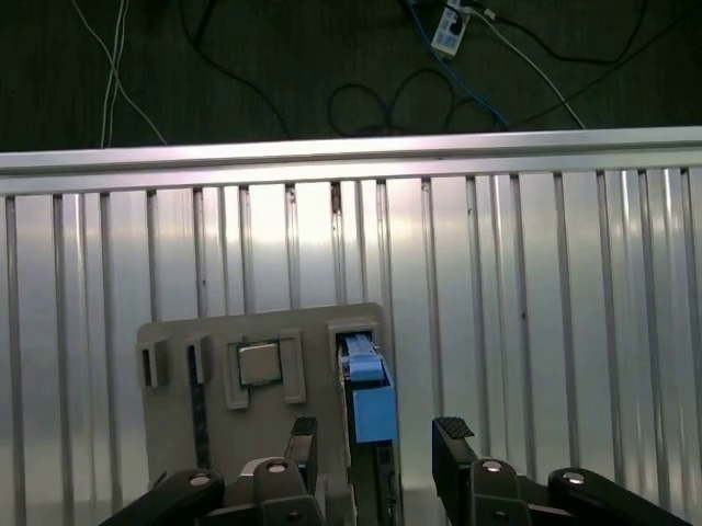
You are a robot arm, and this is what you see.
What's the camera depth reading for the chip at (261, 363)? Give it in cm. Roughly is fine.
36 cm
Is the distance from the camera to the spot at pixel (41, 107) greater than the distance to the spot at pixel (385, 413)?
yes
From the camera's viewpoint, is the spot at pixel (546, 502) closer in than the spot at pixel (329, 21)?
yes
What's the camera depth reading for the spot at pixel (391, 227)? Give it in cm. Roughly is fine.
38 cm
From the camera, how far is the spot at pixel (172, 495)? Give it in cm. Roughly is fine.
10 cm
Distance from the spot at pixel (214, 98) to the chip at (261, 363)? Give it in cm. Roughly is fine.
107 cm
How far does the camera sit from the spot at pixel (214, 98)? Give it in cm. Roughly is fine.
122 cm
